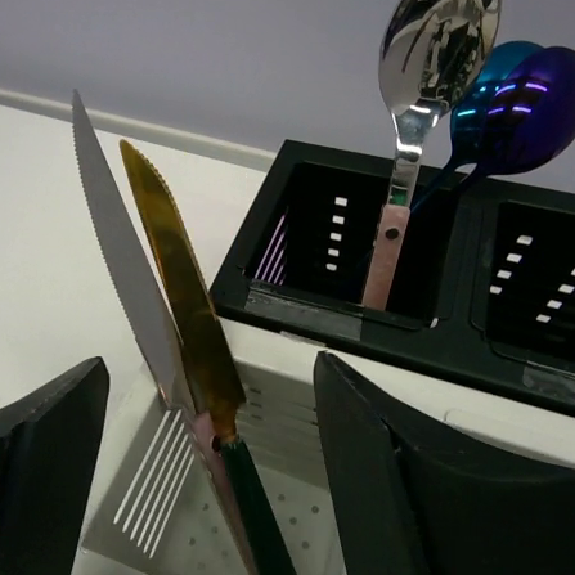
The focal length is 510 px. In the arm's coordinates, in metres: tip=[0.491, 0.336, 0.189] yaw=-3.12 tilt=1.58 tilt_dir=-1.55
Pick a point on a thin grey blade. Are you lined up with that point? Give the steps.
Thin grey blade: pixel (149, 318)
Going straight down, the gripper lands at: (221, 429)
Offset right in the picture: about -0.021 m
Offset up in the picture: about 0.021 m
Picture right, in the arm's axes = (cos(yaw), sin(yaw)) = (cos(-3.12), sin(-3.12)) = (-1.000, -0.022)
Picture up, in the arm's axes = (-sin(yaw), cos(yaw)) = (0.022, -1.000)
Move = offset right * picture right + offset up * picture up = -0.021 * (-1.000, -0.022) + 0.021 * (0.022, -1.000) = (0.021, -0.021) m
New position = tip + move = (0.491, 0.336) + (0.021, -0.021) = (0.512, 0.315) m
Distance to move = sqrt(0.021^2 + (-0.021)^2) = 0.030 m
Lined up (within 0.02 m)? 0.030 >= 0.02, so no
